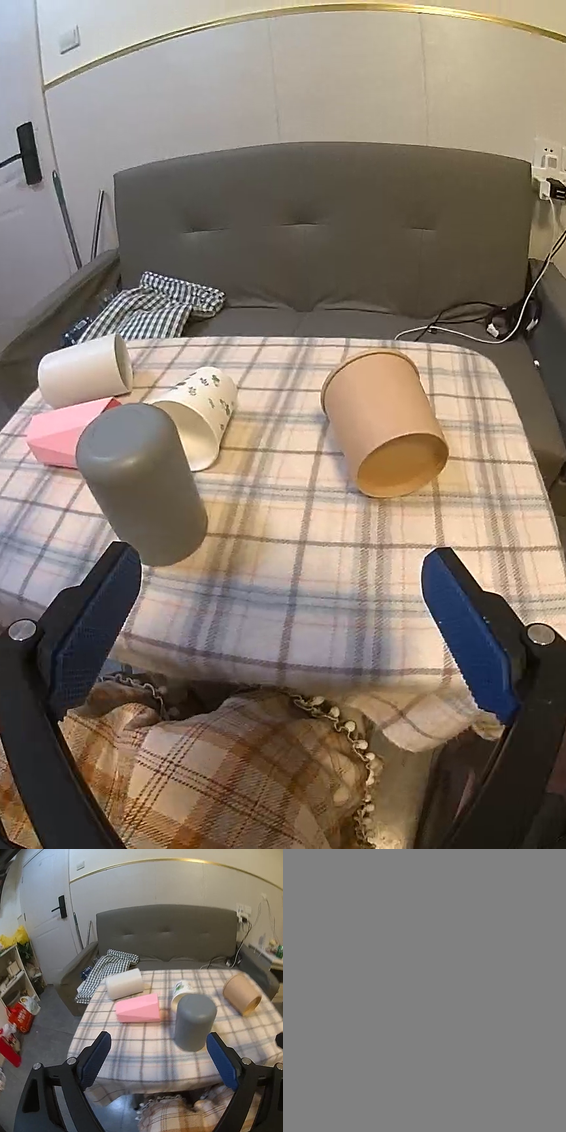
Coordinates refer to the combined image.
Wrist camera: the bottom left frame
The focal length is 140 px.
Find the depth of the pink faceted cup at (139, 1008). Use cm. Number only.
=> 28.3
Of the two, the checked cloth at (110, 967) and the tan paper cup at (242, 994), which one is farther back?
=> checked cloth
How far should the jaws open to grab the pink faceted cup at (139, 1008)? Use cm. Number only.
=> 5.9
